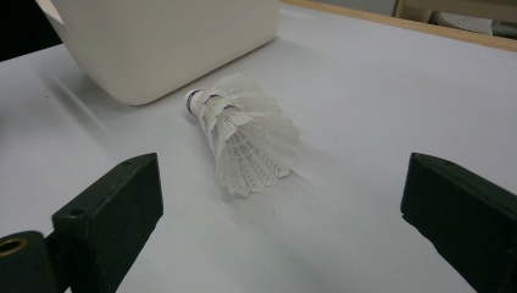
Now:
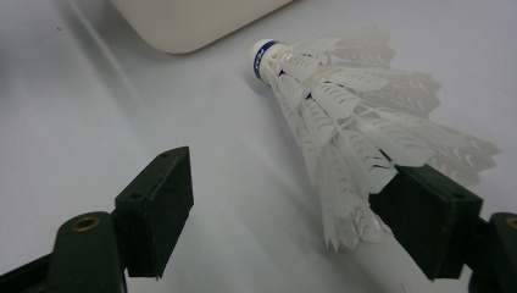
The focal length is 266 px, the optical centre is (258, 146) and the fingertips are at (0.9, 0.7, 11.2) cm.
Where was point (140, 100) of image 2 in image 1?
[111, 135]
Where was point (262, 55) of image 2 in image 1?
[191, 98]
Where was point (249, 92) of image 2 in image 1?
[186, 124]
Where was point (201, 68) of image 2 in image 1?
[155, 113]
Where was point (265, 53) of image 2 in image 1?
[192, 97]
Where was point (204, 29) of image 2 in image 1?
[156, 88]
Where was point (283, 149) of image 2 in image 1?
[207, 152]
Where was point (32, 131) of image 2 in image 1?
[27, 159]
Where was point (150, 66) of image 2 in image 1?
[118, 114]
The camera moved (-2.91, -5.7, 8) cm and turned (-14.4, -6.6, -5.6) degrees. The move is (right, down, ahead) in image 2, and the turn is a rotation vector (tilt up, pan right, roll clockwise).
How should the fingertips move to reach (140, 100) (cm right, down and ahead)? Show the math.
In image 1: (111, 135)
Lens distortion: small
Corrected for the turn = (111, 135) rotated by (14.4, 6.6, 5.6) degrees = (148, 55)
Shift in y = 55 - 100 = -45 px
Pixels from centre = 55 - 146 = -91 px
Depth = (focal length · move down - pixels from centre · move ahead) / shift = (266 · (-5.7) - (-91) · 8) / (-45) = (-1516.2 - (-728)) / (-45) = -788.2 / (-45) = 17.5 cm
Right of the camera = (x - centre x) · depth / focal length = (140 - 258) · 17.5 / 266 = -7.8 cm
Down from the camera = (y - centre y) · depth / focal length = (100 - 146) · 17.5 / 266 = -3.0 cm
From the fingertips = (right, down, depth) - fingertips = (-7.8, -3.0, 17.5) - (0.9, 0.7, 11.2) = (-8.7, -3.7, 6.3) cm
Between the fingers? no
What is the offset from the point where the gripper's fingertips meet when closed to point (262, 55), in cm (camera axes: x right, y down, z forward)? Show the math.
In image 1: (191, 98)
Lens distortion: small
Corrected for the turn = (191, 98) rotated by (14.4, 6.6, 5.6) degrees = (227, 21)
Shift in x = 227 - 262 = -35 px
Pixels from centre = 227 - 258 = -31 px
Depth = (focal length · move right - pixels from centre · move ahead) / shift = (266 · (-2.91) - (-31) · 8) / (-35) = (-774.06 - (-248)) / (-35) = -526.06 / (-35) = 15.0 cm
Right of the camera = (x - centre x) · depth / focal length = (262 - 258) · 15.0 / 266 = 0.2 cm
Down from the camera = (y - centre y) · depth / focal length = (55 - 146) · 15.0 / 266 = -5.1 cm
From the fingertips = (right, down, depth) - fingertips = (0.2, -5.1, 15.0) - (0.9, 0.7, 11.2) = (-0.7, -5.8, 3.8) cm
Between the fingers? no
